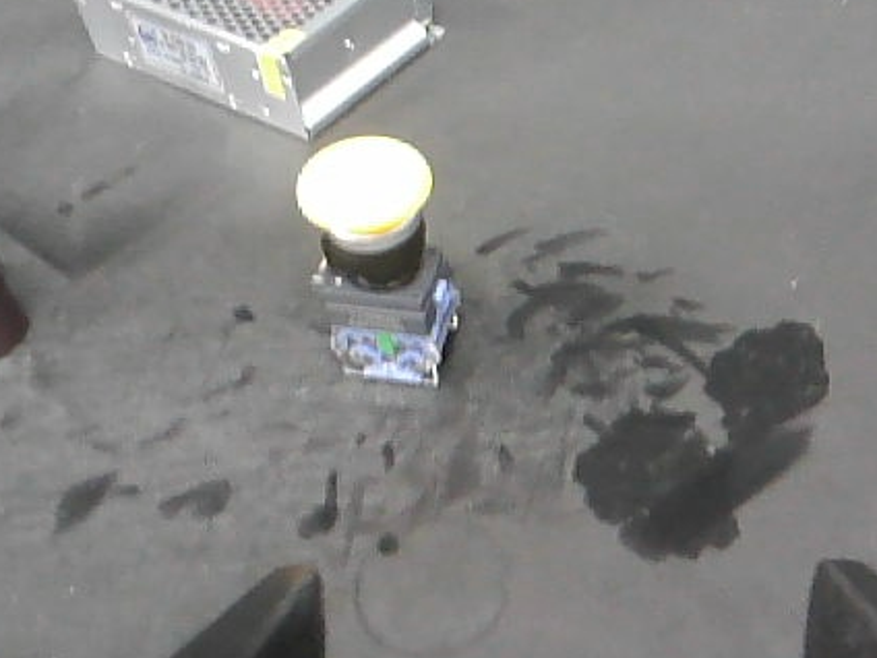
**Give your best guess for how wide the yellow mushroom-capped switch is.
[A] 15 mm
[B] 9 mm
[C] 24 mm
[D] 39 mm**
[D]

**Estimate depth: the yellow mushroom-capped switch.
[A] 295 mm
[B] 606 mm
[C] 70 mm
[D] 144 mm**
[A]

